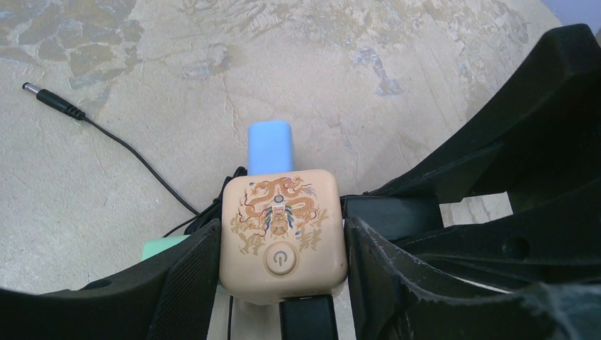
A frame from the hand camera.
For the beige socket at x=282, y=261 to end up at the black plug, does it shift right or left?
Left
width of the beige socket less than 10 centimetres? Reply YES or NO.
YES
For moving the beige socket to the black plug, state the direction in the image: up or down.
Up
